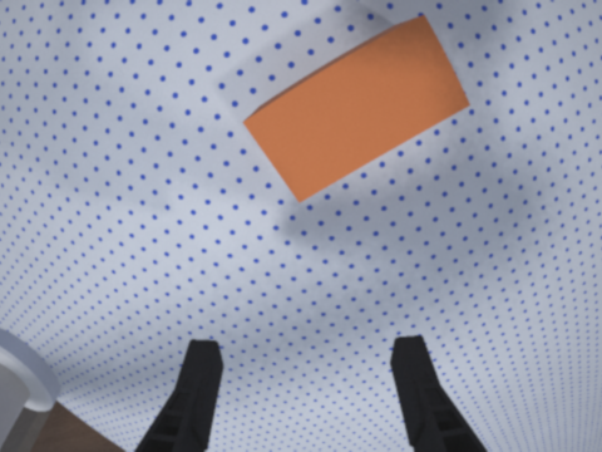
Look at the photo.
Of the two, the block at (358,107) and pixel (493,181), which is closest to the camera? The block at (358,107).
In this picture, how far from the camera is pixel (408,133)? 10.6 cm.
Is it pixel (359,421) or pixel (286,247) that's closer to the camera? Pixel (286,247).
